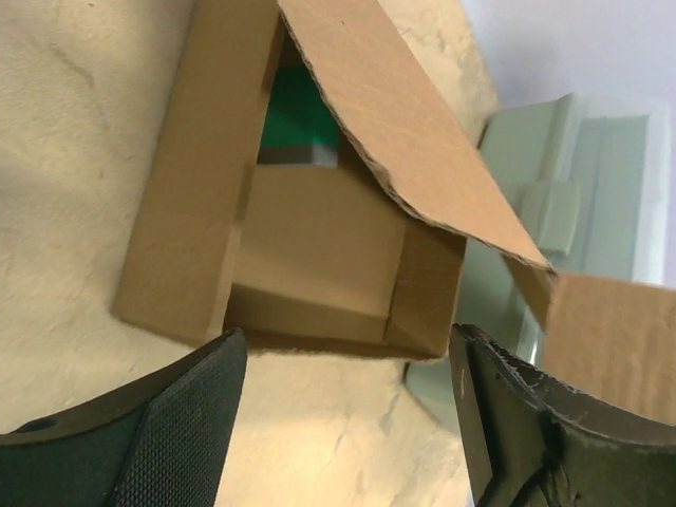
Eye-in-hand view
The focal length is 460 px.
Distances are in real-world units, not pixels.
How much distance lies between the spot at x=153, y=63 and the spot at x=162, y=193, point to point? Estimated: 6.0 cm.
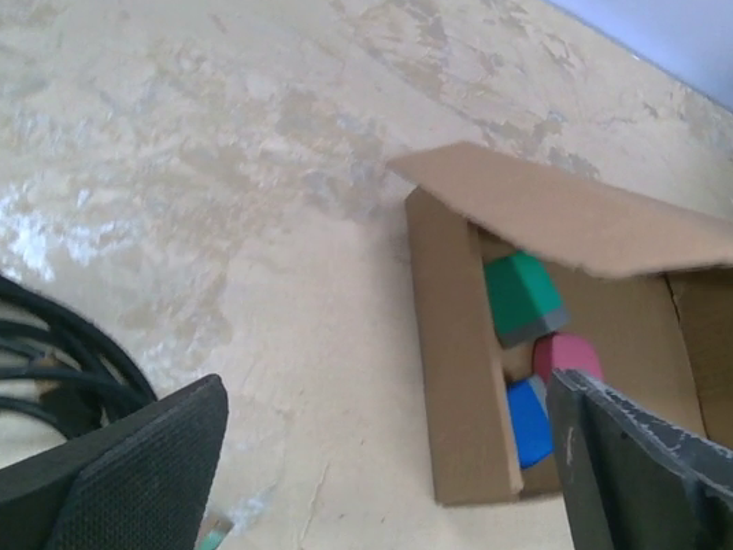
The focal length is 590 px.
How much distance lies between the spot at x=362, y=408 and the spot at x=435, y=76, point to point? Estimated: 25.1 cm.
